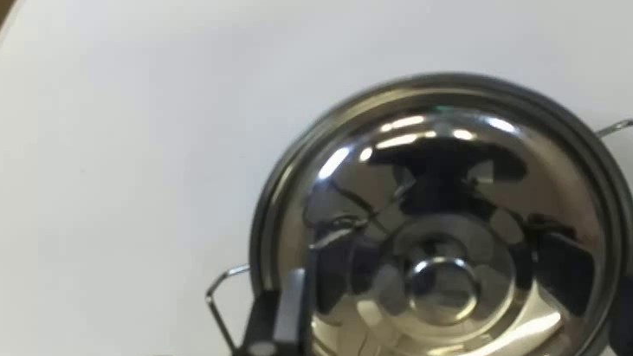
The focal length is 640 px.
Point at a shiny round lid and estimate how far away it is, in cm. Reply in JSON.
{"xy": [444, 204], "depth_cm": 16.9}
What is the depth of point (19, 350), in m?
0.235
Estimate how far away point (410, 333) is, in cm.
17.8
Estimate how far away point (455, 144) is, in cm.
16.4
